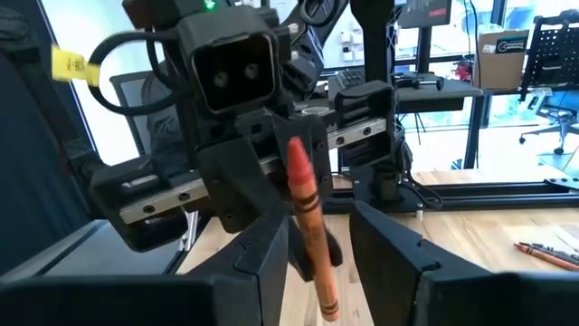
Is the crayon at x=306, y=213 nearer the camera than pixel x=167, y=225, or is it the reverse?
The crayon at x=306, y=213
Is pixel x=317, y=275 farther from the camera than pixel x=357, y=146? Return a boolean.
False
Depth to pixel x=93, y=118, please.
~233.2 cm
